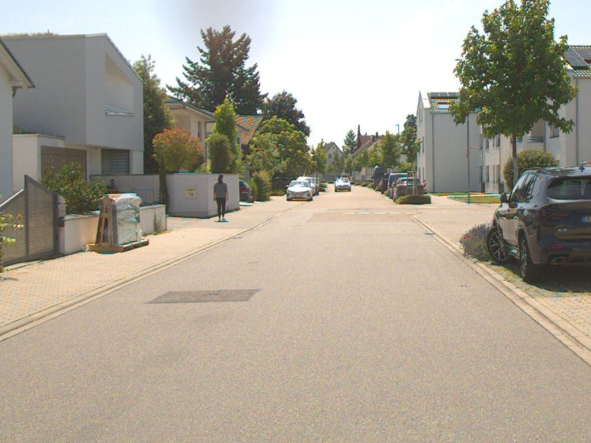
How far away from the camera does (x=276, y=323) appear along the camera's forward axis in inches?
387

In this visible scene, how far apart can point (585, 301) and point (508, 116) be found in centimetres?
751

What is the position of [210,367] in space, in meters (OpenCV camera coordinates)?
(-0.70, 1.16, 7.53)

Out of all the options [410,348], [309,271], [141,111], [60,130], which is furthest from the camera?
[141,111]

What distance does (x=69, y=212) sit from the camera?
20.3 meters

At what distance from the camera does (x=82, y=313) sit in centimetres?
1146

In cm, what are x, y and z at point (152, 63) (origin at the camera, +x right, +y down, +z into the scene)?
(-736, -782, 4617)

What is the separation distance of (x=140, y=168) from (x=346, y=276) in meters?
30.3

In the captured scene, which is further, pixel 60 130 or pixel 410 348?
pixel 60 130

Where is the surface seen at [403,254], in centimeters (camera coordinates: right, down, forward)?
(236, 69, 1918)

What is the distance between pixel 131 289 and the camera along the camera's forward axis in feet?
45.1

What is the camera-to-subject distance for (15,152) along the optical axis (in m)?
31.9

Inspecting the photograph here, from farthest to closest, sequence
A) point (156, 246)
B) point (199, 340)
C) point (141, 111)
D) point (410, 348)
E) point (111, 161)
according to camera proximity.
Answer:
point (141, 111) > point (111, 161) > point (156, 246) > point (199, 340) > point (410, 348)

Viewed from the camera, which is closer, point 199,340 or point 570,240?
point 199,340

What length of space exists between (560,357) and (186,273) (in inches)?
370

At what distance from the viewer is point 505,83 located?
58.0 feet

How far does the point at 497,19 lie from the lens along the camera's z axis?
1801cm

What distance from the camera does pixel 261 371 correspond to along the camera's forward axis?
7235mm

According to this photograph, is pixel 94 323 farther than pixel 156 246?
No

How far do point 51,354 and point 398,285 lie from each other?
6060 millimetres

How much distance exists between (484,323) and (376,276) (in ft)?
15.8

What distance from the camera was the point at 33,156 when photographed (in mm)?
31831

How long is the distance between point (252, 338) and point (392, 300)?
317cm
